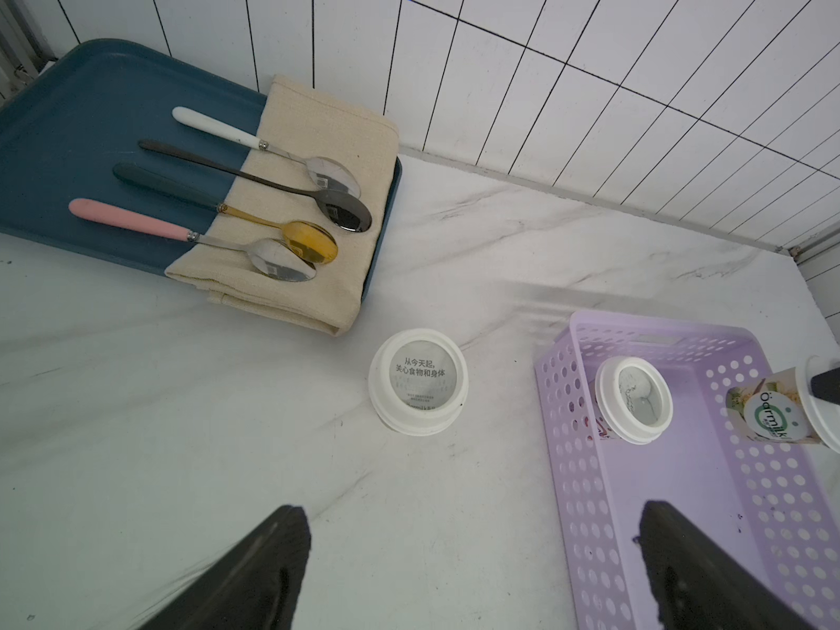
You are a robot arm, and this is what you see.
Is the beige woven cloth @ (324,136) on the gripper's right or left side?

left

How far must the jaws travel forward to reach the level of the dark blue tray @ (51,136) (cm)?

26.6 cm

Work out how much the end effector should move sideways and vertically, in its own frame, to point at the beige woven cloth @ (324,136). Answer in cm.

14.5 cm to the left, 7.8 cm up

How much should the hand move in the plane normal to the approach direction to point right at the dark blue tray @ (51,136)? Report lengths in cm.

34.4 cm to the left, 8.0 cm up

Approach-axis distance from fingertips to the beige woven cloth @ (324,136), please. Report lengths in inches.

13.8 in

